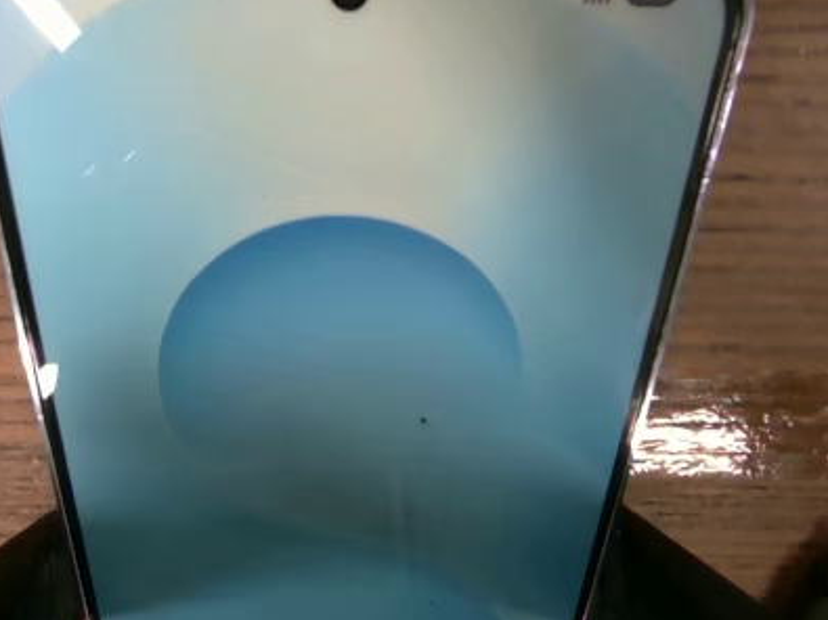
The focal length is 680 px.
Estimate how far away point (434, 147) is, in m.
0.07
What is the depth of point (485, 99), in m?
0.07
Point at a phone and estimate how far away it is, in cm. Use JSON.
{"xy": [351, 137], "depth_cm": 6.7}
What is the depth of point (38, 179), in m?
0.07
